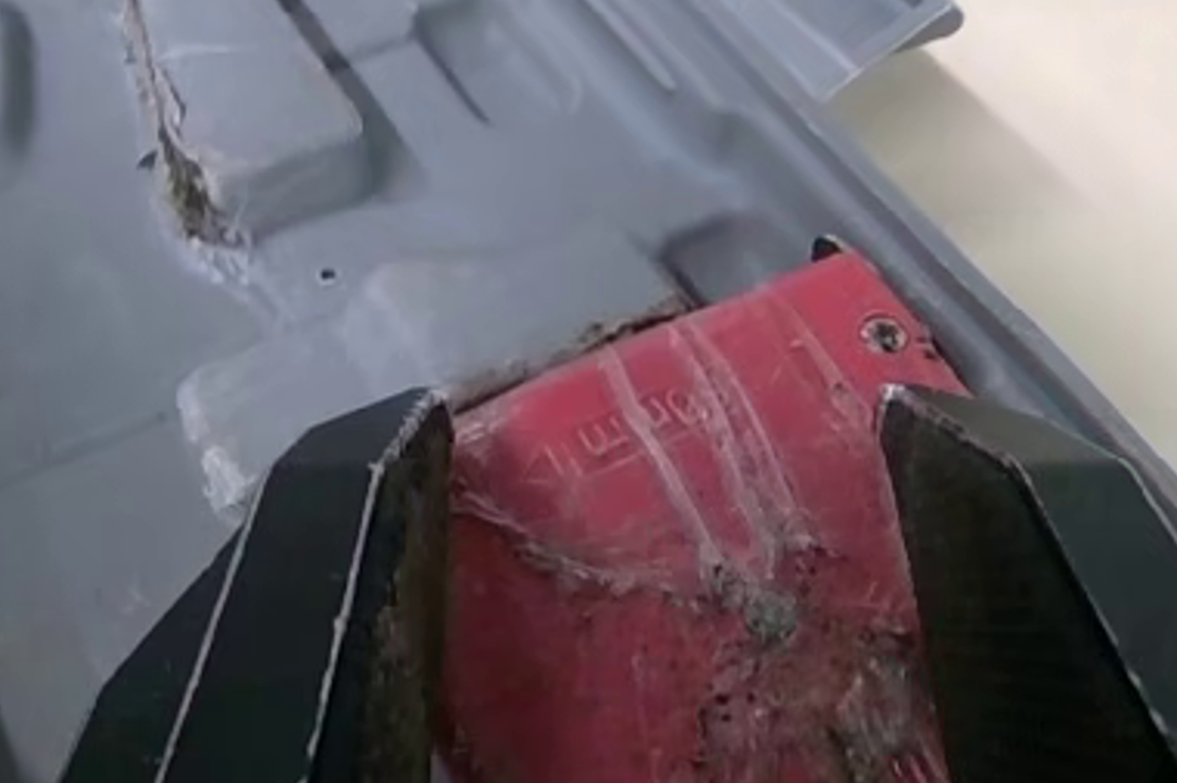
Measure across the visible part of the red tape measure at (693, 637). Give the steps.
Physical size: about 3.7 cm
Opposite edges: (447, 652), (914, 625)
Size in pixels = sqrt((914 - 447)^2 + (652 - 625)^2) = 468 px
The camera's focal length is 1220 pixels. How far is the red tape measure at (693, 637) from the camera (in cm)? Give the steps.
Depth = focal length * physical size / size in pixels = 1220 * 3.7 / 468 = 9.6 cm
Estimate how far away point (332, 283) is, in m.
0.13
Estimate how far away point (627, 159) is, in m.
0.14
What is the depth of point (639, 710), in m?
0.09
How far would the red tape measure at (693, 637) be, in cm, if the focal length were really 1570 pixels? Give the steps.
Depth = focal length * physical size / size in pixels = 1570 * 3.7 / 468 = 12.4 cm
